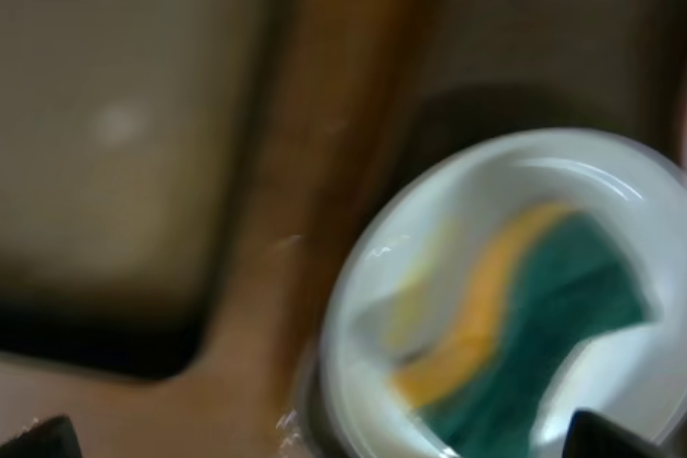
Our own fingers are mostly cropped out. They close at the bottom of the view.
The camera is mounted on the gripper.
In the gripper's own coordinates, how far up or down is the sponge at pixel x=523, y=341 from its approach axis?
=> 4.7 cm down.
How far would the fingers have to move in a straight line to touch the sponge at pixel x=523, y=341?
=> ~14.0 cm.
